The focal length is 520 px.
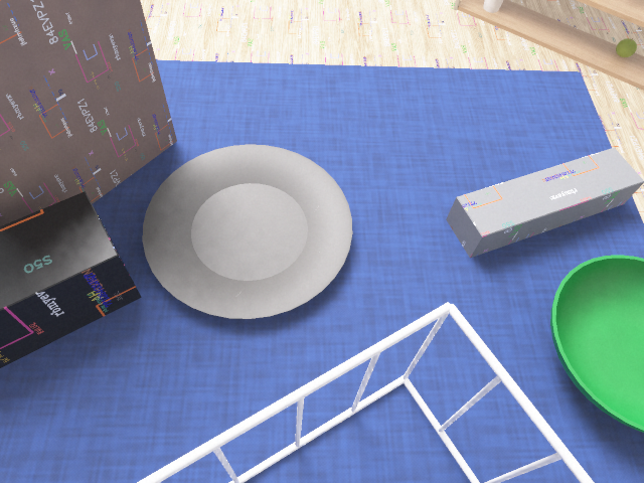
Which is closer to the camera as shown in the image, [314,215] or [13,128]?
[13,128]

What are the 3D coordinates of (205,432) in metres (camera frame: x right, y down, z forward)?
(-0.088, 0.144, 0.394)

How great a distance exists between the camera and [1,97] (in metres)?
0.36

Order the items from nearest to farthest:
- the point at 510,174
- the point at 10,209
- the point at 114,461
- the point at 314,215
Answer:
1. the point at 114,461
2. the point at 10,209
3. the point at 314,215
4. the point at 510,174

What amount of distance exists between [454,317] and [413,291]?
0.17 meters

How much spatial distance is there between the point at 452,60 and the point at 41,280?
1723 mm

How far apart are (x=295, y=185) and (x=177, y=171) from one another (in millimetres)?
114

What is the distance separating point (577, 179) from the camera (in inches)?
19.52

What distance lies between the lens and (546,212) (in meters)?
0.47

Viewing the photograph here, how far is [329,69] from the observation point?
614 mm

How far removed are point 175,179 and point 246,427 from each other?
30.2 centimetres

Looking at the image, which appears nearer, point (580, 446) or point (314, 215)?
point (580, 446)

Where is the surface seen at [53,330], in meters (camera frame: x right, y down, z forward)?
(-0.212, 0.070, 0.412)

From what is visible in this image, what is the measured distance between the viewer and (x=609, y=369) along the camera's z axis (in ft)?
1.42

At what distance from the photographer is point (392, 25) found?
1909 mm

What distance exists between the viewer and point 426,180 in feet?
1.75

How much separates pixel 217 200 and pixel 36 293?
7.25 inches

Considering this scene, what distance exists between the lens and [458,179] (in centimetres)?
53.7

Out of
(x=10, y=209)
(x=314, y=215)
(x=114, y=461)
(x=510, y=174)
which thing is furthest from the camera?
(x=510, y=174)

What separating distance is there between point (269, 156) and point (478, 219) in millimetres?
211

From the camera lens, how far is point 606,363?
43.6cm

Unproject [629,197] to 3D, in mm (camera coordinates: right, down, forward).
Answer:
(307, -44, 521)
